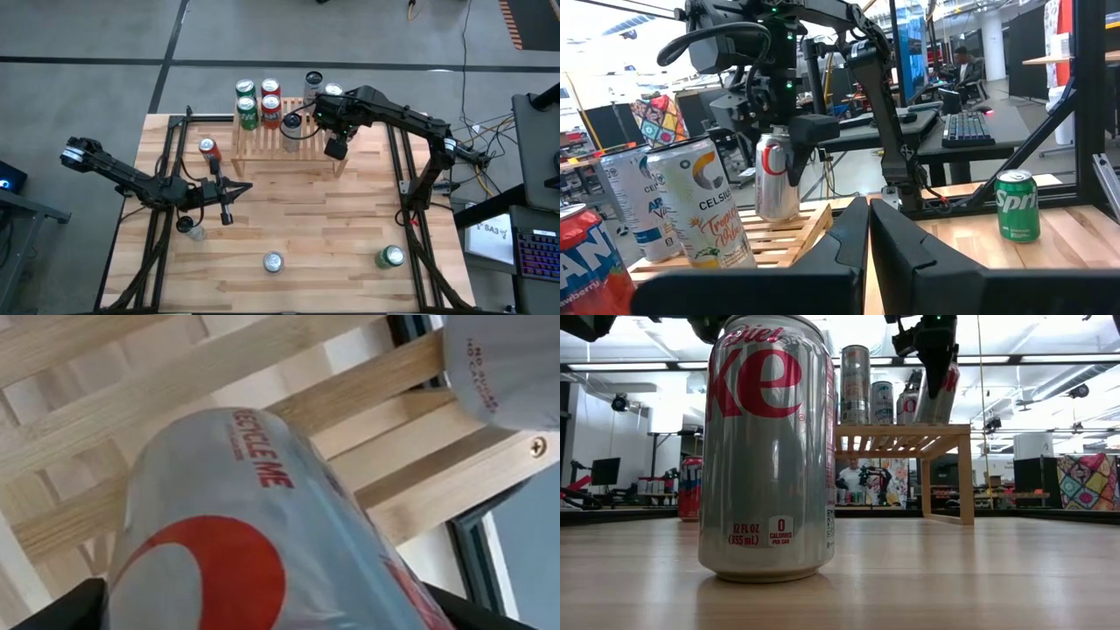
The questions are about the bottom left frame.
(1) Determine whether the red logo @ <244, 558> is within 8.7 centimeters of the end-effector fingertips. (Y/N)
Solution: Y.
